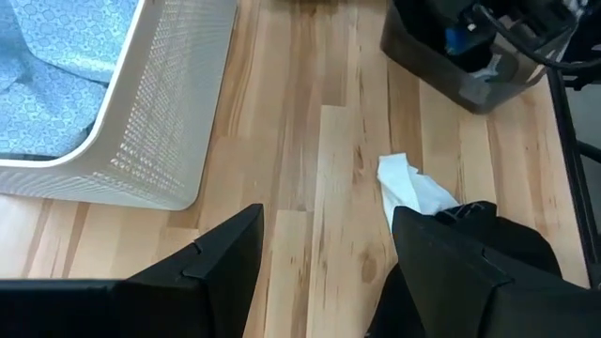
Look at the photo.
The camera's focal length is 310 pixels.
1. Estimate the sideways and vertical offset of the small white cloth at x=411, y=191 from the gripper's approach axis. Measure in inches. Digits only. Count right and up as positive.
(4.4, -3.3)
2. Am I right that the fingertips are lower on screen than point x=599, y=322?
no
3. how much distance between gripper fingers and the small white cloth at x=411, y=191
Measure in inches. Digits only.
10.3
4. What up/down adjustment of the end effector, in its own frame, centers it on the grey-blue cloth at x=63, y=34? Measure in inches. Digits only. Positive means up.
3.0
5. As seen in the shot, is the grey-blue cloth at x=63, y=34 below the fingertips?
no
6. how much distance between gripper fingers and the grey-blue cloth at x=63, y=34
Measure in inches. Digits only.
11.0
